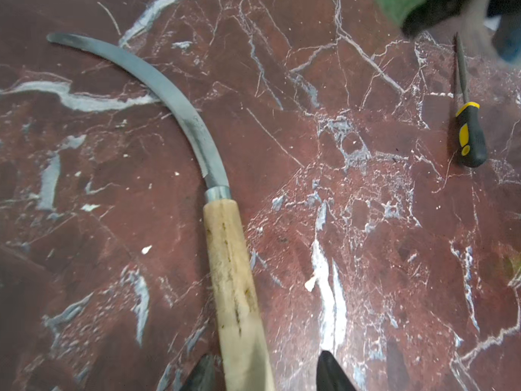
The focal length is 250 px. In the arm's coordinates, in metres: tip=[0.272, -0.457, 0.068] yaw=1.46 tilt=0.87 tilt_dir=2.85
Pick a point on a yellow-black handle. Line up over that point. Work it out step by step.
Yellow-black handle: pixel (469, 136)
Going straight down, the gripper lands at: (251, 353)
Gap right in the image: about 0.184 m
Gap up in the image: about 0.151 m
Image right, in the arm's axes = (cos(yaw), sin(yaw)) = (cos(1.46), sin(1.46)) = (0.111, 0.994)
Image up, in the arm's axes = (-sin(yaw), cos(yaw)) = (-0.994, 0.111)
Move = gap right * image right + gap up * image up = 0.184 * (0.111, 0.994) + 0.151 * (-0.994, 0.111) = (-0.130, 0.200) m
New position = tip + move = (0.272, -0.457) + (-0.130, 0.200) = (0.142, -0.257) m
Distance to move = sqrt((-0.130)^2 + 0.200^2) = 0.239 m
Lined up to begin with (within 0.02 m)? 0.239 >= 0.02, so no
